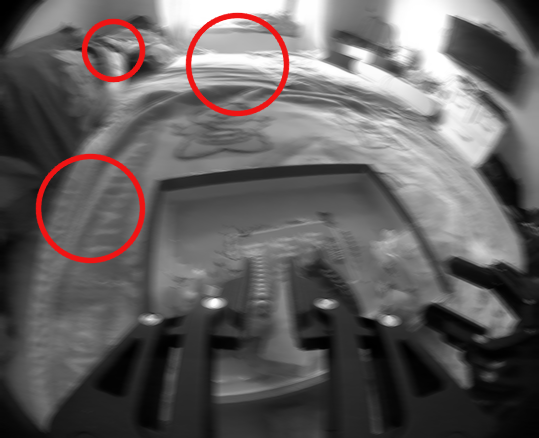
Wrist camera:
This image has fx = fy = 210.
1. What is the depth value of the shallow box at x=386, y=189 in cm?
26.2 cm.
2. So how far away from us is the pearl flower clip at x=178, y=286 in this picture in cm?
15.5 cm.
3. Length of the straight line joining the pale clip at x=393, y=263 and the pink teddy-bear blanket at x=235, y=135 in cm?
32.3 cm.
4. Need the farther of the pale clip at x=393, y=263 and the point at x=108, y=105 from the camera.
The point at x=108, y=105.
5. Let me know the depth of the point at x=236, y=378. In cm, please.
13.0 cm.
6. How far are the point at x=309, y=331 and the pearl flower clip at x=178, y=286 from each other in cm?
12.7 cm.
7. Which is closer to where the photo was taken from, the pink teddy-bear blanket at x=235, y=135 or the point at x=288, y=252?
The point at x=288, y=252.
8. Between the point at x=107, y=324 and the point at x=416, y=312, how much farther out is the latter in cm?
2.7 cm.
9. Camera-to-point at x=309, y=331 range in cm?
6.6 cm.
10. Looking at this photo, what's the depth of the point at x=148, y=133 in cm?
33.7 cm.
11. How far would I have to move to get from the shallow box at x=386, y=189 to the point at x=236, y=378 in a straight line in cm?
29.1 cm.
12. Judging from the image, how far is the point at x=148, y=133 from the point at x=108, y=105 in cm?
27.3 cm.
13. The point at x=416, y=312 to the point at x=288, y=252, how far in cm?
16.2 cm.
